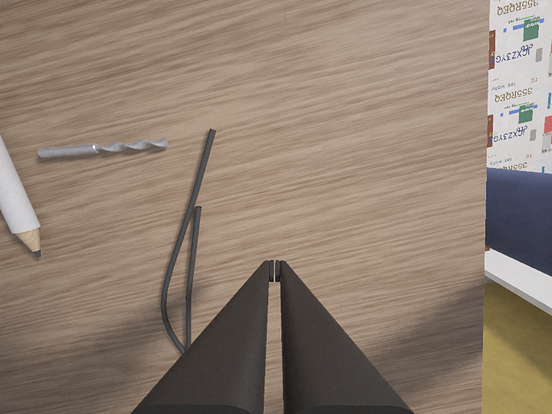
Prompt: Quick check: how far is the point at (x=432, y=214) from the marker at (x=17, y=204)?
Response: 28.8 cm

Prompt: Which is nearer to the camera, would you say: the point at (x=345, y=6) or the point at (x=517, y=280)?
Response: The point at (x=345, y=6)

Prompt: how far apart the point at (x=23, y=324) and the point at (x=116, y=403)
Response: 10.9 cm

Prompt: Give me the depth of the marker at (x=17, y=204).
Response: 14.5 cm

Prompt: Need to know the nearer one: the point at (x=116, y=403) or the point at (x=14, y=175).
Response: The point at (x=14, y=175)

Prompt: What's the distance from my viewpoint to the point at (x=23, y=324)?
Response: 18.3 cm

Prompt: How far does the point at (x=345, y=6) sit from the point at (x=334, y=294)?
Response: 19.6 cm

Prompt: Compute the depth of the point at (x=432, y=214) in camera coordinates.
Response: 16.5 cm

